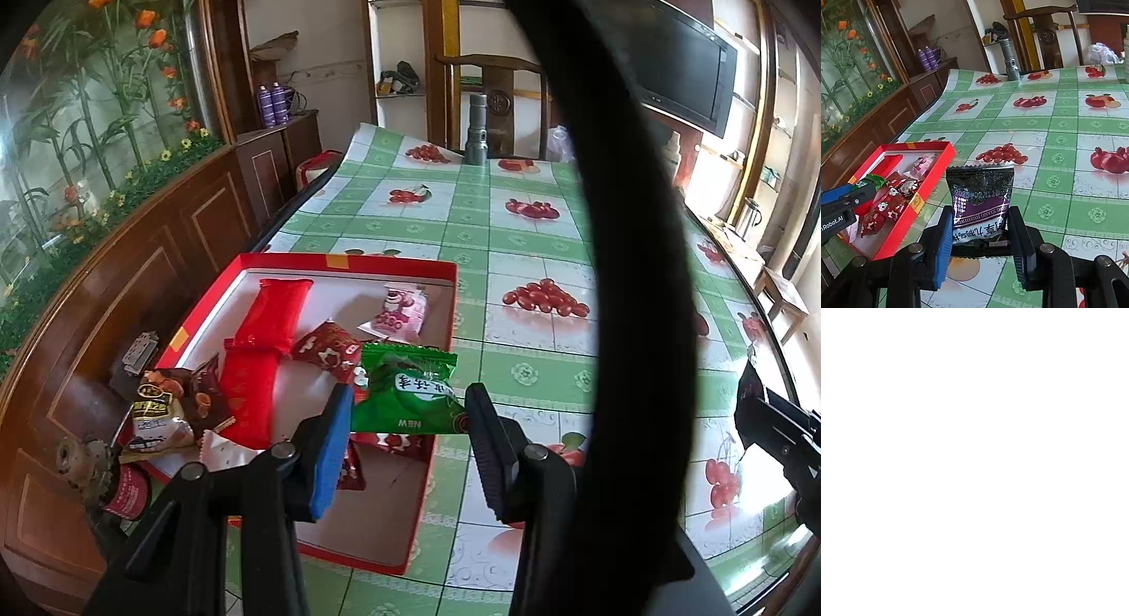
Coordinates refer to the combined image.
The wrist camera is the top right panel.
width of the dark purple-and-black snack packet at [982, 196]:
0.036 metres.
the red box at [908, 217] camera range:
0.278 metres.
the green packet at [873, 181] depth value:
0.220 metres.
